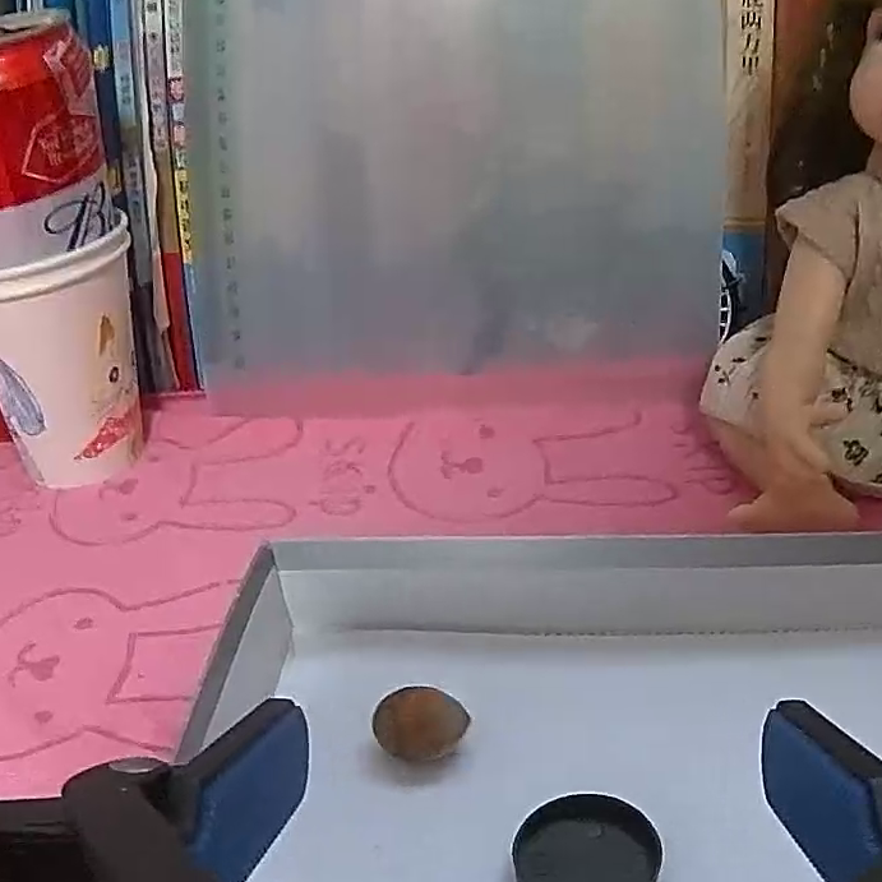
### Would the shallow white box lid near (x=675, y=568) mostly fit inside a crop of the image's left half?
No

### If a robot that mixes up left and right were told to grab the one on the right in this view, which of the black round cap near (x=586, y=859) or the paper cup near (x=58, y=373) would it grab?
The paper cup

### Suppose the brown nut near (x=420, y=721) is pushed on its left side, camera view. Does it slide toward the paper cup near (x=58, y=373)?
No

### When the black round cap near (x=586, y=859) is dragged toward the photo's centre, which side of it leads, left or right?
Left

